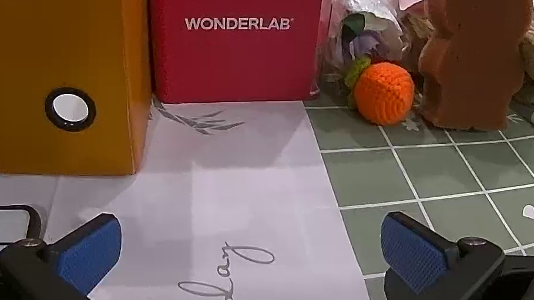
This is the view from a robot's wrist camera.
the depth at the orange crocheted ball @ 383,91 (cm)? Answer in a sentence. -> The orange crocheted ball @ 383,91 has a depth from the camera of 26 centimetres.
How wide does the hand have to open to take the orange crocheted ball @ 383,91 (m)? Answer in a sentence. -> Width-wise, the orange crocheted ball @ 383,91 comes in at 0.04 metres.
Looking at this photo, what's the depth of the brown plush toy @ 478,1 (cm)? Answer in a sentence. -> In camera coordinates, the brown plush toy @ 478,1 has a depth of 24 centimetres.
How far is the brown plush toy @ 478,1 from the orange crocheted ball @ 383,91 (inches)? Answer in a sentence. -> A straight line from the brown plush toy @ 478,1 to the orange crocheted ball @ 383,91 would be 3 inches long.
